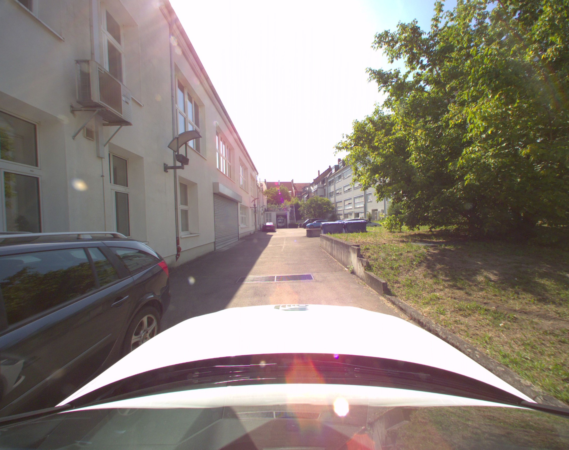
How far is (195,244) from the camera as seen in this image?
30.3 feet

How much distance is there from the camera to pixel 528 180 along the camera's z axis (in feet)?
14.1

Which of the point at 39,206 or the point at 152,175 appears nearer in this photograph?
the point at 39,206

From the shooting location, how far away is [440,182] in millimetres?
6179

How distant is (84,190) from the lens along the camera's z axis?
4001mm

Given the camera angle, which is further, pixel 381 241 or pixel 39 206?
pixel 381 241

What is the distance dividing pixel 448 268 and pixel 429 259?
21.8 inches

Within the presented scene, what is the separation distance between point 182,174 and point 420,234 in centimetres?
964

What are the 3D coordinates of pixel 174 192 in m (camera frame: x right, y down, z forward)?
(-3.97, -1.06, 7.43)

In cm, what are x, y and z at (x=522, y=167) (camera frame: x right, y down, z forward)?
(454, -108, 414)

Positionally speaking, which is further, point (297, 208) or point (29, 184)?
point (297, 208)

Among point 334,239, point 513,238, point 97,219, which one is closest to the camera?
point 97,219

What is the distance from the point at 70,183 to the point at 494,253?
8.42 meters

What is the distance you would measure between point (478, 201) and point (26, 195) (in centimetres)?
1015

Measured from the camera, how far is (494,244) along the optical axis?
5345 mm

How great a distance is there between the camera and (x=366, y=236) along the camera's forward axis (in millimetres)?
8968

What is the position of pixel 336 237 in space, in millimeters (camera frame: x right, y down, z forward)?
(2035, 570, 9024)

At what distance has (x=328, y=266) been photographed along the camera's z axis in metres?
7.12

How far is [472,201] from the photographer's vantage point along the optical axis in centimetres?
621

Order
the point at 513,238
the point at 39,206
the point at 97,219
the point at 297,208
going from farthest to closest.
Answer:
the point at 297,208 > the point at 513,238 > the point at 97,219 > the point at 39,206

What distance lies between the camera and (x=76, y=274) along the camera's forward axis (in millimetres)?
2079

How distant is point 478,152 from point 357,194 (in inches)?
1539

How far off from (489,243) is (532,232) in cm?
148
